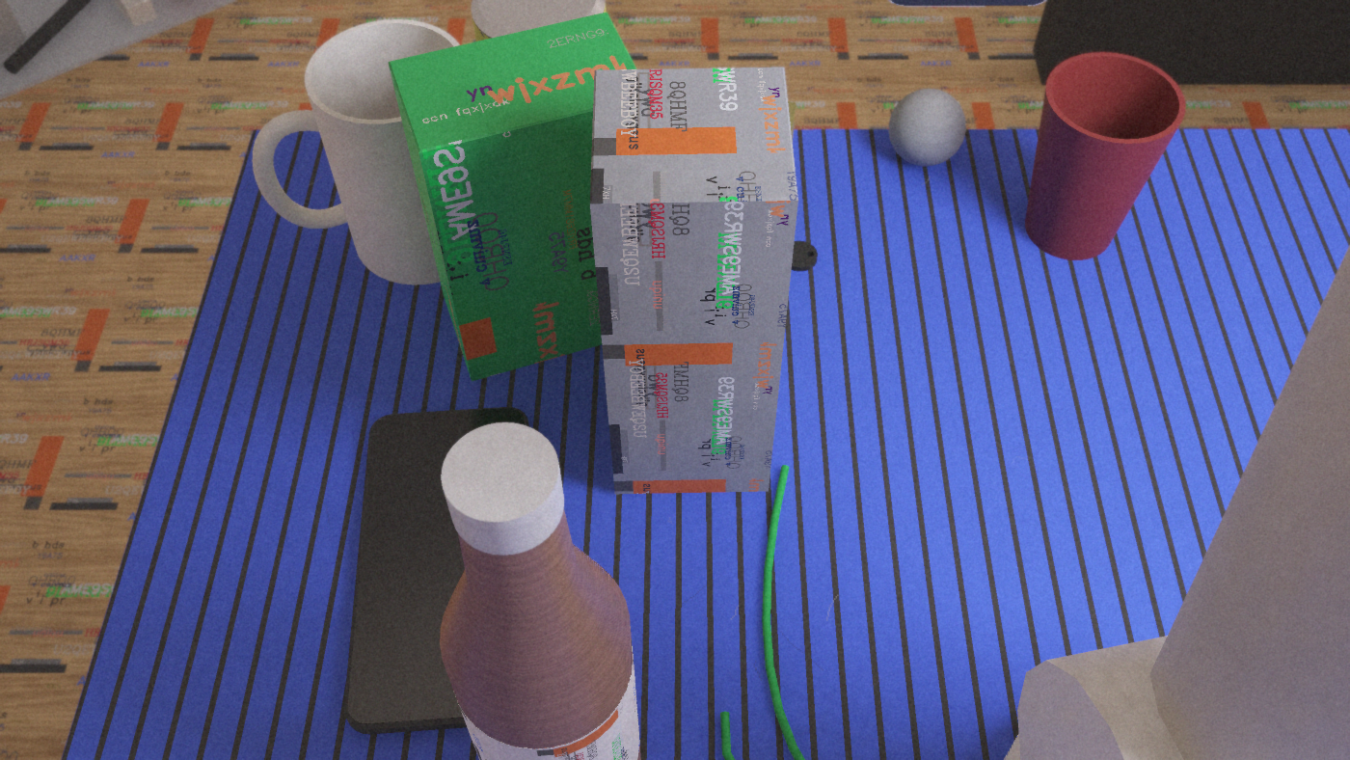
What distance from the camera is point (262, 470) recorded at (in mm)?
592

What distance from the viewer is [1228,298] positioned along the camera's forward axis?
65.2cm

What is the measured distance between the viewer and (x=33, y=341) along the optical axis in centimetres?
173.6

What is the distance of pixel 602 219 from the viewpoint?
0.435 meters

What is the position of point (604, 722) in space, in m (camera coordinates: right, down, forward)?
(-0.023, 0.110, 0.399)

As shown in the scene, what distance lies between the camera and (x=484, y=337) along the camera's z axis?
59.9 centimetres

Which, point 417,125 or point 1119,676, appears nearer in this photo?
point 1119,676

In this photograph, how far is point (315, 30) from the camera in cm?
214.1

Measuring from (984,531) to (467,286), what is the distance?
261 millimetres

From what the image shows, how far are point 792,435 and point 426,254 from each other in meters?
0.211

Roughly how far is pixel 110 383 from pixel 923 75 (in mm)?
1335

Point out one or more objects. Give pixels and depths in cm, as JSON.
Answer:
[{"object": "box", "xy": [692, 271], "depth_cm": 45.7}, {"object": "bottle", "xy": [531, 611], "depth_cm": 34.8}]

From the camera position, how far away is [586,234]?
0.569m

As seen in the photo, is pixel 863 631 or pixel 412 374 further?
pixel 412 374

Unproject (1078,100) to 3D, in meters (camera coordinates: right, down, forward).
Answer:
(0.209, -0.144, 0.644)

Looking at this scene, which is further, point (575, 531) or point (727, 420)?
point (575, 531)

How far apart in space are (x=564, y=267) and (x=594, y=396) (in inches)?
2.82

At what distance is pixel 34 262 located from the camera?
1.825 meters
